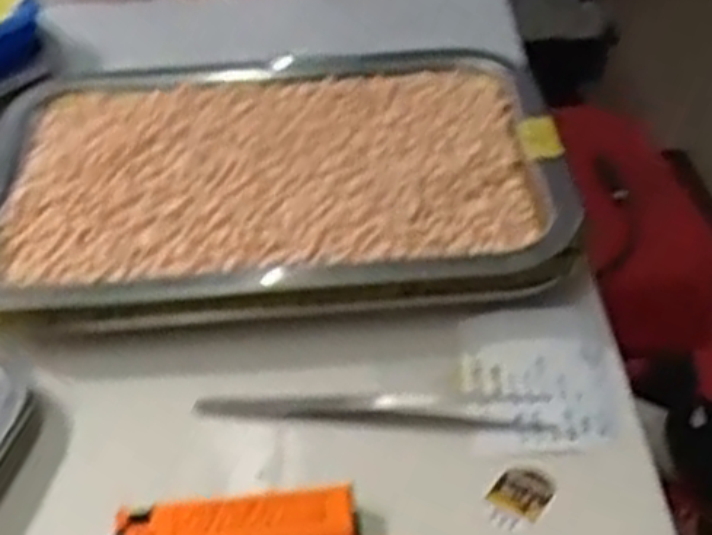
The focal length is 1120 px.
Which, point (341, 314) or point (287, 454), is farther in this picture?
point (341, 314)

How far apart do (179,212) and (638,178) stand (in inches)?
31.45

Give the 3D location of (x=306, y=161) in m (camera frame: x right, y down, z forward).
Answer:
(-0.023, -0.049, 0.519)

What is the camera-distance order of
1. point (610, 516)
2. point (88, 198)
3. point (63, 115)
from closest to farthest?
point (610, 516)
point (88, 198)
point (63, 115)

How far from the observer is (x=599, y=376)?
1.421 ft

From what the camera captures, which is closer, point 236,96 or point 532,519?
point 532,519

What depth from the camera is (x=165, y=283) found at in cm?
45.0

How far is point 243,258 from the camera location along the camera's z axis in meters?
0.46

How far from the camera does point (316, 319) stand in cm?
45.5

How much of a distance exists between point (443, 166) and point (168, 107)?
14.8cm

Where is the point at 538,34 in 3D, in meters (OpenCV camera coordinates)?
(0.308, -0.394, 1.894)

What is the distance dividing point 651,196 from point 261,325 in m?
0.84

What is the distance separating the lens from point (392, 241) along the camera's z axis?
18.37 inches

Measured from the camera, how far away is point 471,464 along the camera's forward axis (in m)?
0.41

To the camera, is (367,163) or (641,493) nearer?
(641,493)

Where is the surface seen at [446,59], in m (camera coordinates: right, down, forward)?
(0.046, -0.107, 0.575)

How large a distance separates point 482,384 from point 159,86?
25.9cm

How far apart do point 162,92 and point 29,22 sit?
101mm

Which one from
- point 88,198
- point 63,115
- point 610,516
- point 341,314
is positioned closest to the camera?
point 610,516

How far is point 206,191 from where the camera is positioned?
507 millimetres

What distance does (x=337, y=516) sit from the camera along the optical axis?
0.38 m

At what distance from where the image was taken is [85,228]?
486mm

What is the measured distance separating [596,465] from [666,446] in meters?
0.30
